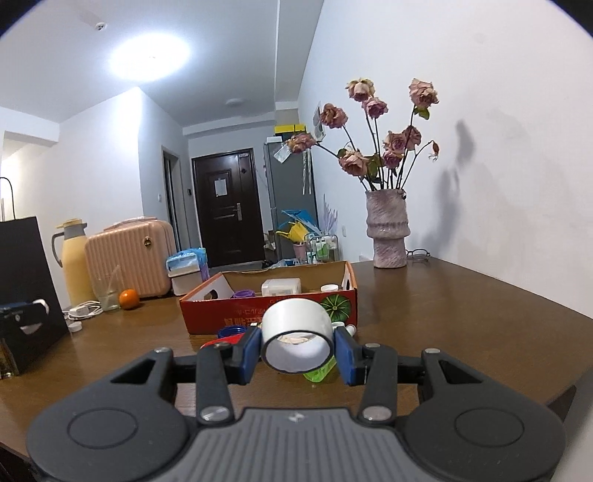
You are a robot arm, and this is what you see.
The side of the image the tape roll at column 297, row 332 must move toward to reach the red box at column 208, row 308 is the left.
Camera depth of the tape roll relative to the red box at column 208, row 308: closer.
